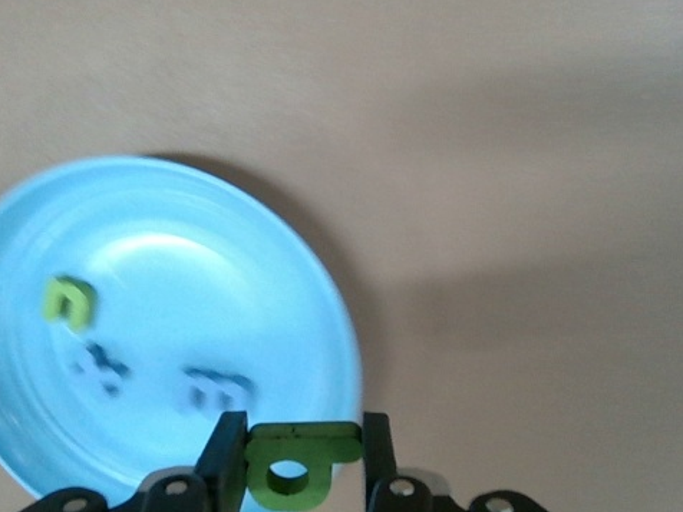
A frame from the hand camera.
Which is at a greater distance from the camera, the surface at [408, 443] or the surface at [586, 212]?
=> The surface at [408, 443].
Camera distance of the surface at [673, 486]?
=> 276 millimeters.
How far into the scene is the surface at [251, 6], counting from the camera?
=> 238 millimeters.
Can you tell if the surface at [633, 274] is more than 170 millimeters away from the camera? (yes/no)
=> Yes.
If I'm looking through this camera, how far away is the surface at [606, 426]?
=> 272 millimeters.
